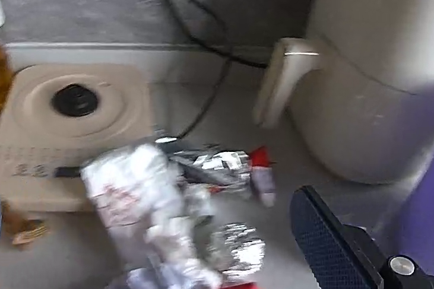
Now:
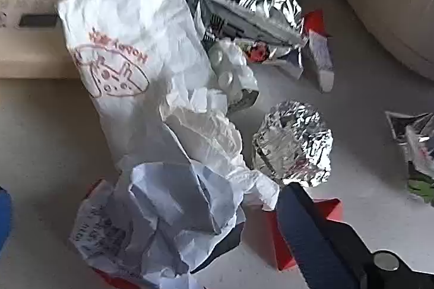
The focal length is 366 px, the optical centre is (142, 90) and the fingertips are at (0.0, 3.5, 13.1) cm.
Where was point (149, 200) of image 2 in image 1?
[139, 286]
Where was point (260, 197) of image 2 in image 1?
[206, 282]
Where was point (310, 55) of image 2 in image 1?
[254, 184]
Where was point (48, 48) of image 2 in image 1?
[76, 194]
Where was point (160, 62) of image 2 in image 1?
[148, 202]
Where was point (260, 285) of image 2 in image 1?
out of view
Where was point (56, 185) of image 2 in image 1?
[87, 279]
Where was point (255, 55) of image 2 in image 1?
[214, 189]
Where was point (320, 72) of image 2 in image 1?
[263, 195]
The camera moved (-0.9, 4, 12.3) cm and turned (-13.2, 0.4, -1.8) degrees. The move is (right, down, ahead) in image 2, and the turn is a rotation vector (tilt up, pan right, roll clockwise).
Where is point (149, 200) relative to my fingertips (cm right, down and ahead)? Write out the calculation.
Same point in image 1: (139, 286)
Lens distortion: too large to triangulate
Estimated depth ≈ 12.1 cm
Right of the camera ≈ 0.3 cm
Down from the camera ≈ 3.8 cm
From the fingertips = (right, down, depth) - fingertips = (0.3, 3.8, 12.1) - (0.0, 3.5, 13.1) = (0.3, 0.3, -1.0) cm
Between the fingers? yes
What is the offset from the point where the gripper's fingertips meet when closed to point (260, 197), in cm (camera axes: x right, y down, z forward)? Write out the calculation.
Same point in image 1: (206, 282)
Lens distortion: significant, but it mostly cancels in the depth
With the camera's turn undone = (206, 282) rotated by (13.2, -0.4, 1.8) degrees = (194, 186)
Shift in x = 194 - 260 = -66 px
Pixels from centre = 194 - 142 = 52 px
Depth = (focal length × move right - pixels from centre × move ahead) / shift = (366 × (-0.9) - 52 × 12.3) / (-66) = (-329.4 - 639.6) / (-66) = -969 / (-66) = 14.7 cm
Right of the camera ≈ 5.1 cm
Down from the camera ≈ 4.6 cm
From the fingertips = (right, down, depth) - fingertips = (5.1, 4.6, 14.7) - (0.0, 3.5, 13.1) = (5.1, 1.1, 1.6) cm
Between the fingers? no
